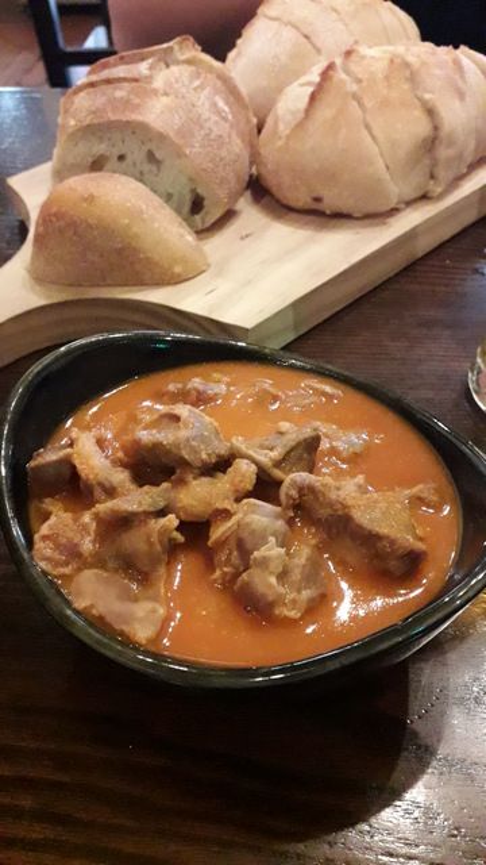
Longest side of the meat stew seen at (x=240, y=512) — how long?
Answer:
approximately 14.4 centimetres
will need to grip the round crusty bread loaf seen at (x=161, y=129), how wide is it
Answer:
approximately 10.1 centimetres
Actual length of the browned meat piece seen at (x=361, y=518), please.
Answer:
approximately 5.2 centimetres
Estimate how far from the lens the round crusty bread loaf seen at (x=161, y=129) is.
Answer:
approximately 60.1 centimetres
